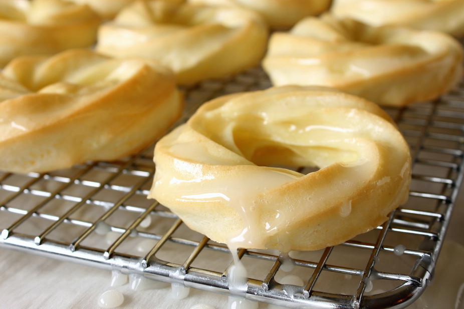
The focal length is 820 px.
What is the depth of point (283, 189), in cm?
24.3
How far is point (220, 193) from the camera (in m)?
0.247
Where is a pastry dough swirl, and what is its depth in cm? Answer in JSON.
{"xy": [273, 195], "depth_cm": 24.2}
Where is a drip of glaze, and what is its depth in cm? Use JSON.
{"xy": [237, 276], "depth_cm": 23.3}
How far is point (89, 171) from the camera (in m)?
0.324
